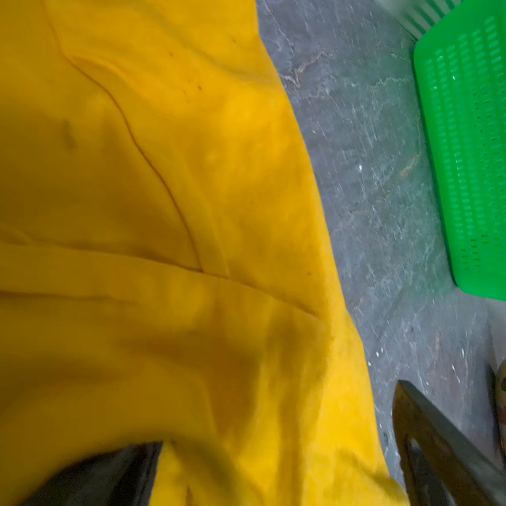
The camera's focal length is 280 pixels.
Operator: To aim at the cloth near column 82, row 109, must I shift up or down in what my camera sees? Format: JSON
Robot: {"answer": "up"}
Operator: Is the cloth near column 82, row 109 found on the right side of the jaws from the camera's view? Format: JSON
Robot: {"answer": false}
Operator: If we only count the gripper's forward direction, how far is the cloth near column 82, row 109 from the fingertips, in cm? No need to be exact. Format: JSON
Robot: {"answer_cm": 3}
